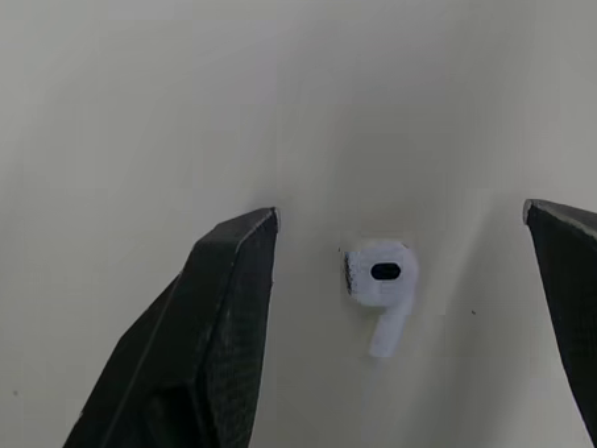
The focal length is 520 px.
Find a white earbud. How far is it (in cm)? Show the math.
Location: (382, 269)
Edges: (382, 241), (382, 357)
Span in the image = 357 - 241 = 116 px
Physical span ~ 2.6 cm
Depth = focal length * physical span / span in the image = 520 * 2.6 / 116 = 11.7 cm
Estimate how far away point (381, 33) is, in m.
0.117
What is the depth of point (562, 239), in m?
0.086
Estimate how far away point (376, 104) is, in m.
0.116
